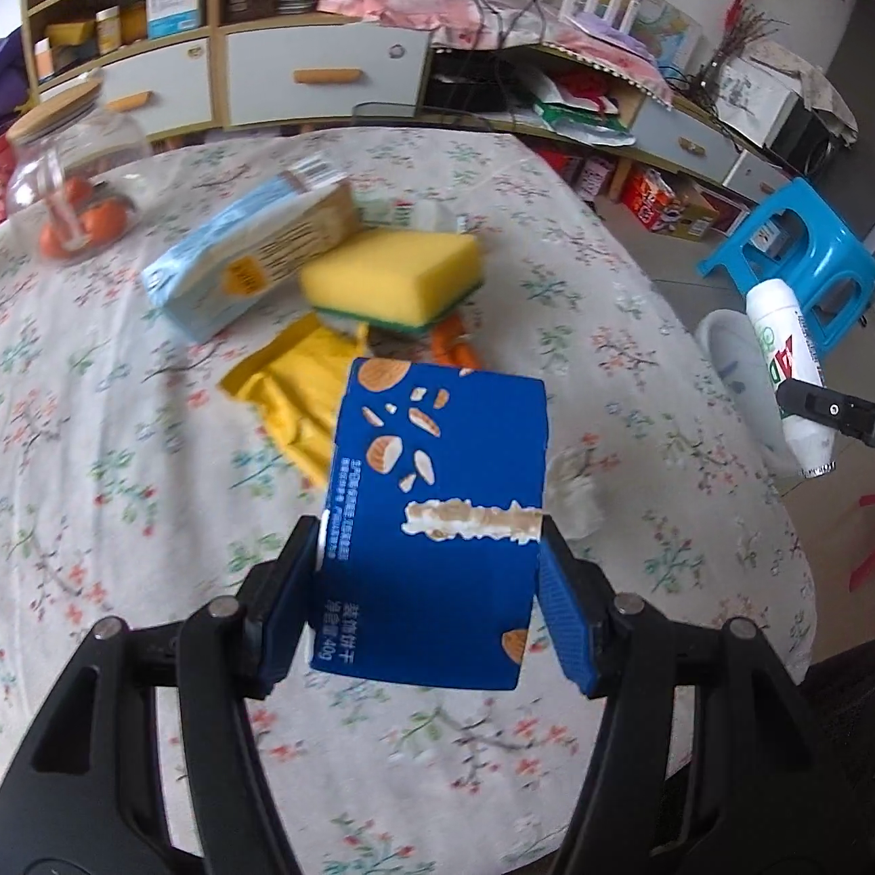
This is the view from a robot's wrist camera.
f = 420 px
Roughly how far is the blue biscuit box at pixel (439, 510) from the yellow sponge at pixel (399, 273) in the actual scene (mm)? Just the number. 117
Please work out how wide the blue biscuit box is. (in mm) Just the number. 56
Depth-wise, which is further back, the light blue carton or the blue biscuit box? light blue carton
How far does the yellow wrapper lie from the point of view of this shot (mm)? Just the number. 196
